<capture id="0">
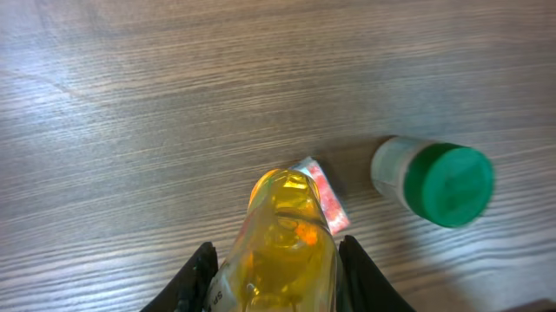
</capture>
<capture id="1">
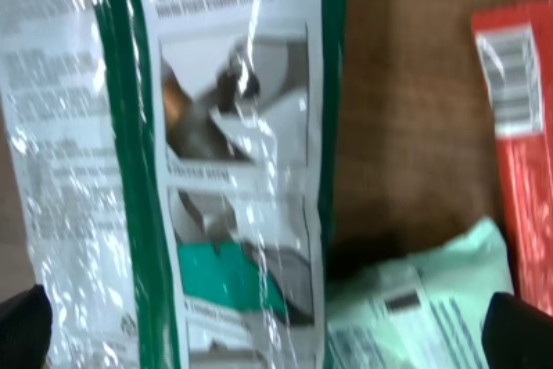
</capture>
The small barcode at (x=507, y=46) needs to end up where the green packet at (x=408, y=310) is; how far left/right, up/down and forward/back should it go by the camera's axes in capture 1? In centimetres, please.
2.9 cm to the left / 8.2 cm down / 0.6 cm forward

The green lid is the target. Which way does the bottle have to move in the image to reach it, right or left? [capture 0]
Right

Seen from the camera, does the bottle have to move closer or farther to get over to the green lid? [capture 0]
Farther

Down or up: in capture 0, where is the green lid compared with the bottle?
Up

